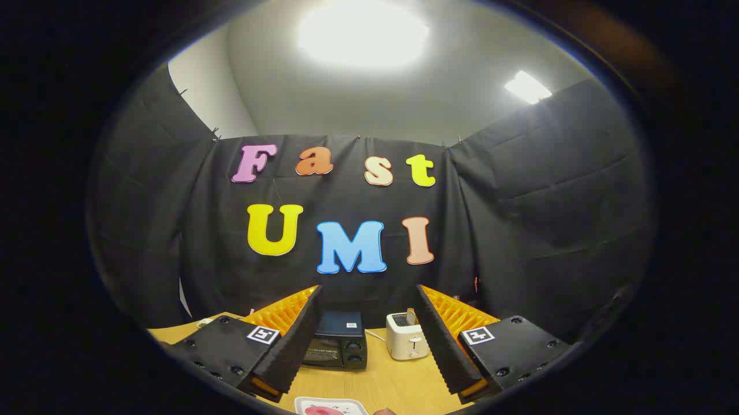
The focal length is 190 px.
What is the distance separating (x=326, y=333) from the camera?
0.415 metres

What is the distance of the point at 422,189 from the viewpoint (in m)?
1.193

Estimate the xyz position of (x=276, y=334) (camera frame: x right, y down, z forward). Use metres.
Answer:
(-0.048, 0.067, 0.065)

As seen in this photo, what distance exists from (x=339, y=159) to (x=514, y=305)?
1.370 metres

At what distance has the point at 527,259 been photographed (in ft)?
1.970

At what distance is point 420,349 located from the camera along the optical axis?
0.406m

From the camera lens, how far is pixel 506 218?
2.530 feet

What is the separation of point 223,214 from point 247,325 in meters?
1.161

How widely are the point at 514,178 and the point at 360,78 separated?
2385 millimetres

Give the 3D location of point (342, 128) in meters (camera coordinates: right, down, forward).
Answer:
(-0.514, -1.605, 2.752)

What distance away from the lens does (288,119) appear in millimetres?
2529

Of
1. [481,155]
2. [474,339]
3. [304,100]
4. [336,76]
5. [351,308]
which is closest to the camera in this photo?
[474,339]

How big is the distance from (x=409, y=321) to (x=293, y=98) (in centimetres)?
321.7

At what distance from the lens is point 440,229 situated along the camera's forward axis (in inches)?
42.96

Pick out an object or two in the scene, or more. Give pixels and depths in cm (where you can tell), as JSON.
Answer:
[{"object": "food", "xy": [323, 411]}, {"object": "white pop-up toaster", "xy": [406, 336], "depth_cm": 43.2}, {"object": "white plate", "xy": [346, 403]}, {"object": "wooden table", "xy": [398, 384]}, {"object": "toaster oven", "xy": [339, 341], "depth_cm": 37.8}]

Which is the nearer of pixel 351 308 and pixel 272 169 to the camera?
pixel 351 308

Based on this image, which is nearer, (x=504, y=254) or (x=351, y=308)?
(x=504, y=254)

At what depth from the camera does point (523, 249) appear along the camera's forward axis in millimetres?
636
